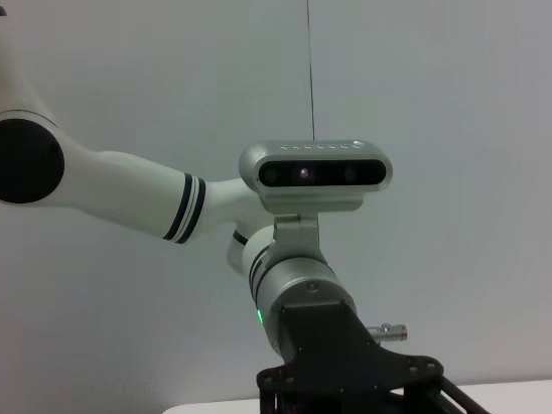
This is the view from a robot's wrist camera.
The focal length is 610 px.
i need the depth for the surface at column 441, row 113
720 mm.
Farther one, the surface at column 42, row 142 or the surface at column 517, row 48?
The surface at column 517, row 48.
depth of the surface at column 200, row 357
780 mm.
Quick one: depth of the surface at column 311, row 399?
307 mm.
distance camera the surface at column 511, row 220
764 mm.
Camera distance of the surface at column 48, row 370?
769 mm.
